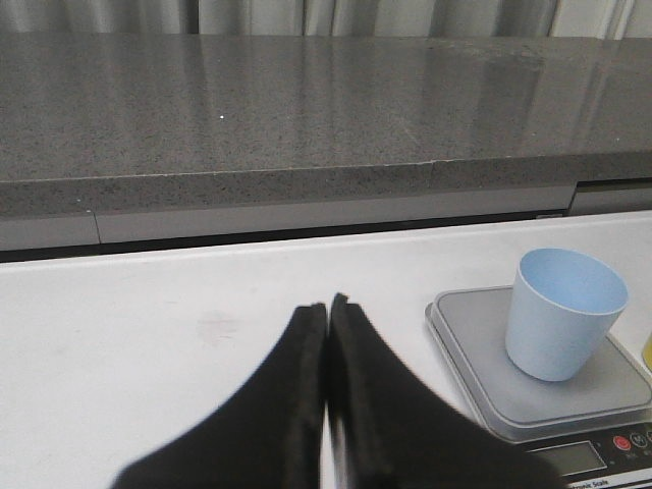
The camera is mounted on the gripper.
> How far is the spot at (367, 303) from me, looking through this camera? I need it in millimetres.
508 millimetres
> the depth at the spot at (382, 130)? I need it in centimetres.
64.4 centimetres
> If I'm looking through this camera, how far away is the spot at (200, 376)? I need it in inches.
16.5 inches
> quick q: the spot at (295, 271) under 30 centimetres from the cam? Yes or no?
no
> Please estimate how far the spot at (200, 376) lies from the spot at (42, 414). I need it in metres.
0.118 metres
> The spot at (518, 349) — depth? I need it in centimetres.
39.3 centimetres
